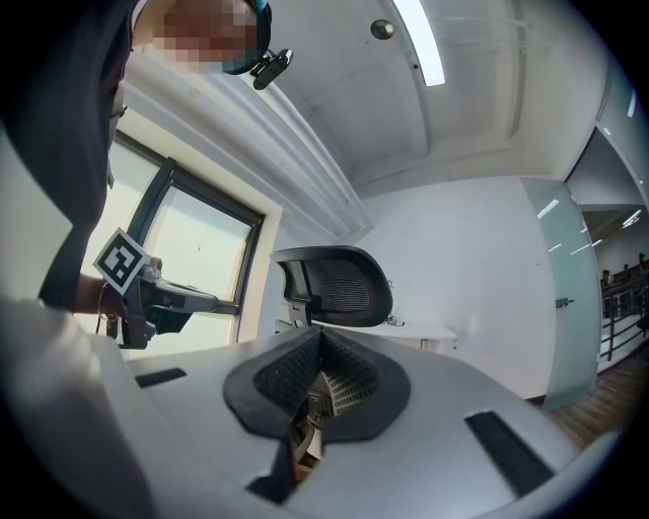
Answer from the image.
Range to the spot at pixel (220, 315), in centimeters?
That's 103.0 centimeters.
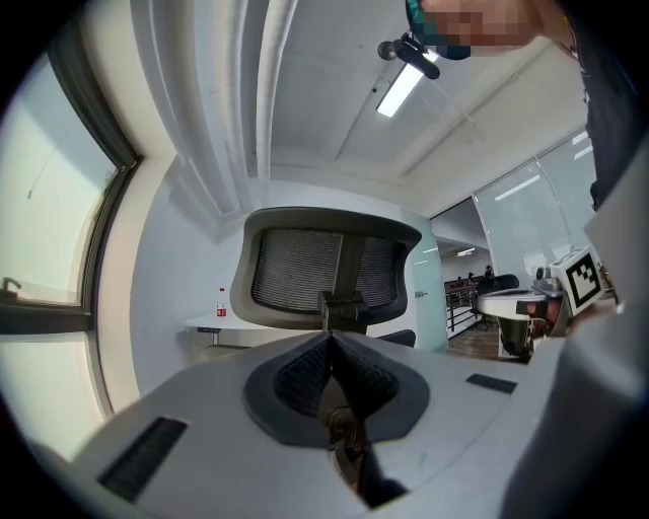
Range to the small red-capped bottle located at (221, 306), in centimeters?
That's 86.9 centimeters.
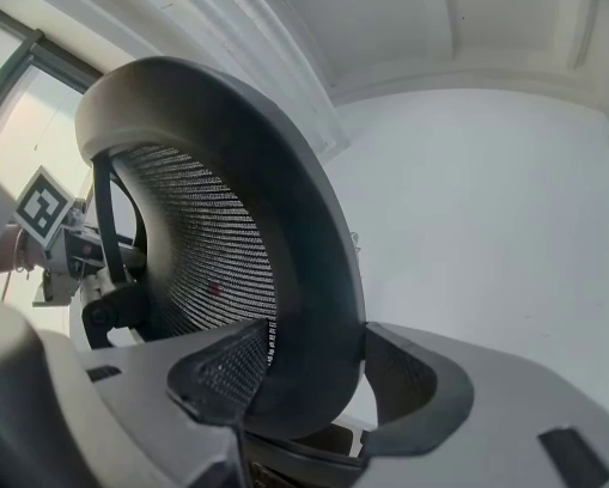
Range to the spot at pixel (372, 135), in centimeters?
That's 101.3 centimeters.
